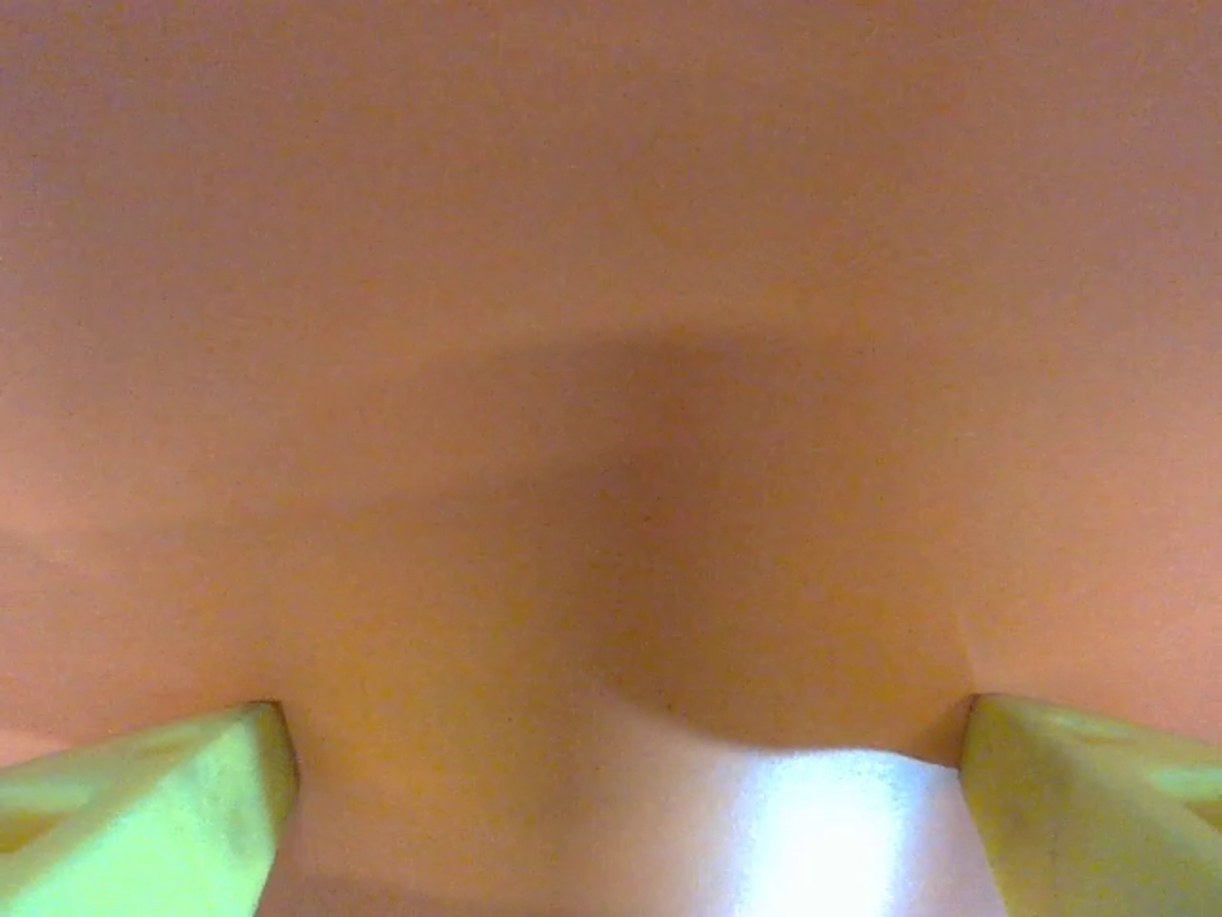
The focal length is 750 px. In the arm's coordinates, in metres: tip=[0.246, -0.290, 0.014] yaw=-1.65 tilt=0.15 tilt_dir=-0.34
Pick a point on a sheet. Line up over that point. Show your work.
Sheet: at (611, 289)
Spot straight below the gripper: (624, 736)
Gap right in the picture ≈ -0.001 m
Gap up in the picture ≈ 0.055 m
Picture right, in the arm's axes = (cos(yaw), sin(yaw)) = (cos(-1.65), sin(-1.65)) = (-0.079, -0.997)
Picture up, in the arm's axes = (-sin(yaw), cos(yaw)) = (0.997, -0.079)
Move = gap right · picture right + gap up · picture up = -0.001 · (-0.079, -0.997) + 0.055 · (0.997, -0.079) = (0.055, -0.003) m
Target = tip + move = (0.246, -0.290) + (0.055, -0.003) = (0.301, -0.293) m
Distance to move = √(0.055² + (-0.003)²) = 0.055 m
Lined up already (within 0.02 m)? 0.055 ≥ 0.02, so no
